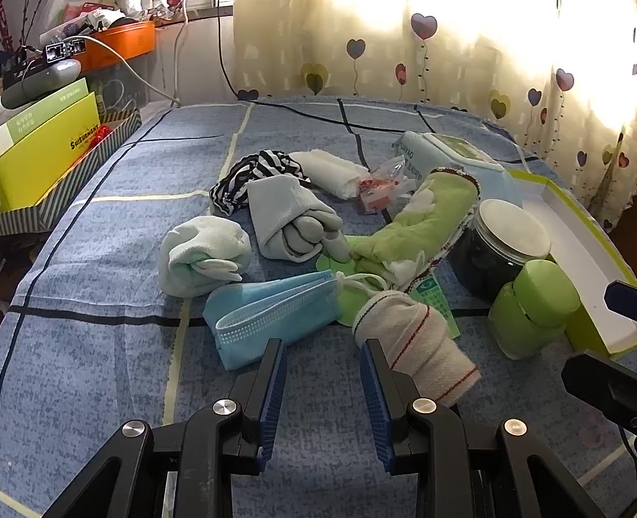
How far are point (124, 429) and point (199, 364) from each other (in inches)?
4.48

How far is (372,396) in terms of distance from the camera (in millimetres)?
91

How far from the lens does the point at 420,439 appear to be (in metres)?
0.068

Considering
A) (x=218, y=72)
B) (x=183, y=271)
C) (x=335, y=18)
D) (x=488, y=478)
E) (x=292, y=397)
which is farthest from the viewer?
(x=218, y=72)

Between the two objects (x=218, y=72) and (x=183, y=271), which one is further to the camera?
(x=218, y=72)

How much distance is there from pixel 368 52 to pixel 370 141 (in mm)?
292

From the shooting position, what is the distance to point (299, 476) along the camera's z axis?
12.7 cm

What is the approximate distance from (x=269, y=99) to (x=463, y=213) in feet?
1.595

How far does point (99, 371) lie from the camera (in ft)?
0.505

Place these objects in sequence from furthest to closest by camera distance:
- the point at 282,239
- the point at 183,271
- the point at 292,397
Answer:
the point at 282,239
the point at 183,271
the point at 292,397

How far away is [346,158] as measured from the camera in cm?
37.6

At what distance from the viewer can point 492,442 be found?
0.201 ft

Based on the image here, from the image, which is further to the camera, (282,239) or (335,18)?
(335,18)

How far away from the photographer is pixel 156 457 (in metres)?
0.060

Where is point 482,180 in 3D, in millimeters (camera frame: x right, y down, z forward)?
(153, -75, 252)

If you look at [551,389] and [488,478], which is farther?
[551,389]

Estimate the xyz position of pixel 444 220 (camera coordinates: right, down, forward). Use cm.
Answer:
(8.9, -2.8, 20.4)

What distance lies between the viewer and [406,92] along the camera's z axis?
1.962 ft

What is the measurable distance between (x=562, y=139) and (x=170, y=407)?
40.80 inches

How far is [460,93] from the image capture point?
22.82 inches

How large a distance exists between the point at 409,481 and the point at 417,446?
95 mm

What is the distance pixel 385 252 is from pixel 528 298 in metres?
0.102

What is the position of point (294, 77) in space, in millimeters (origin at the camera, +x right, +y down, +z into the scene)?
(-51, -379, 561)
